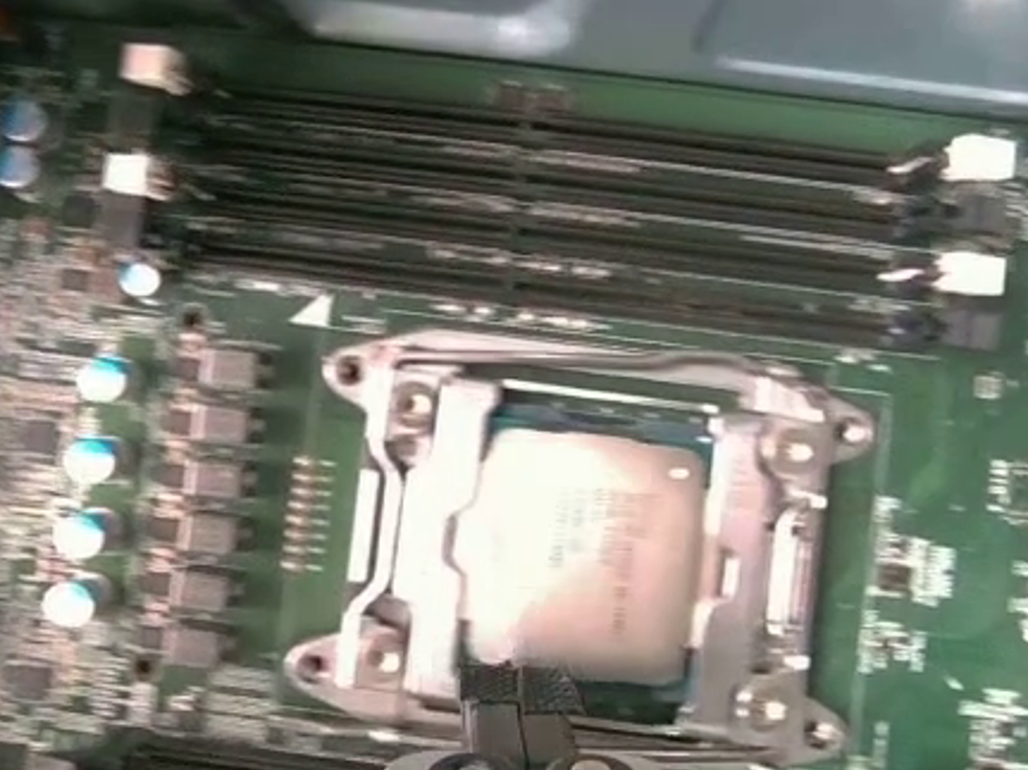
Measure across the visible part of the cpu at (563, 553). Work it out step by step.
Real size ≈ 4.4 cm
Endpoints: (457, 543), (699, 567)
Size in the image = √((699 - 457)² + (567 - 543)²) = 243 px
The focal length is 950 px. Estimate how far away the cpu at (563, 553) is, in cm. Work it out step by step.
Distance from the camera = focal length × real size / size in the image = 950 × 4.4 / 243 = 17.2 cm
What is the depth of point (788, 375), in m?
0.176
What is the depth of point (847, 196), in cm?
17.9
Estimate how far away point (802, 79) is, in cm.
17.9
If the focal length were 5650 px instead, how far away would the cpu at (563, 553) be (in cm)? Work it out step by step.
Distance from the camera = focal length × real size / size in the image = 5650 × 4.4 / 243 = 102.3 cm
